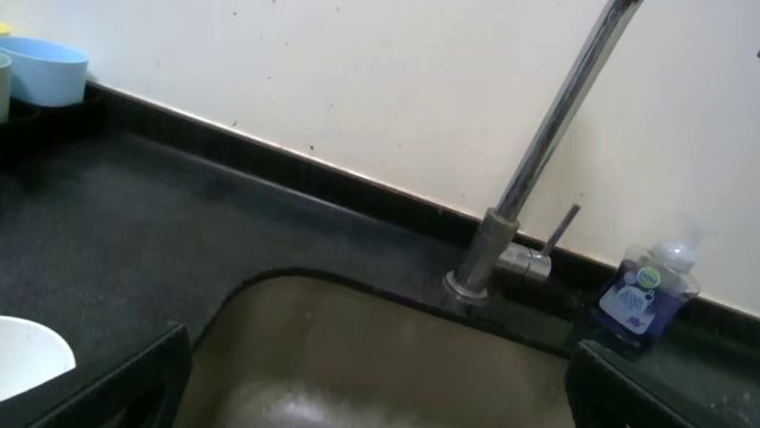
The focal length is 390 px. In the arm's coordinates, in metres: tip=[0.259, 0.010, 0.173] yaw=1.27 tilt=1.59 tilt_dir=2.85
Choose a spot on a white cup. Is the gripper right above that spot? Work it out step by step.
White cup: pixel (30, 350)
Spot straight below the gripper: below the image
Gap right in the image ≈ -0.174 m
Gap up in the image ≈ 0.096 m
Image right, in the arm's axes = (cos(yaw), sin(yaw)) = (cos(1.27), sin(1.27)) = (0.296, 0.955)
Image up, in the arm's axes = (-sin(yaw), cos(yaw)) = (-0.955, 0.296)
Move = gap right · image right + gap up · image up = -0.174 · (0.296, 0.955) + 0.096 · (-0.955, 0.296) = (-0.143, -0.138) m
Target = tip + move = (0.259, 0.010) + (-0.143, -0.138) = (0.116, -0.128) m
Length of the move = √((-0.143)² + (-0.138)²) = 0.199 m
Lined up (within 0.02 m)? 0.199 ≥ 0.02, so no
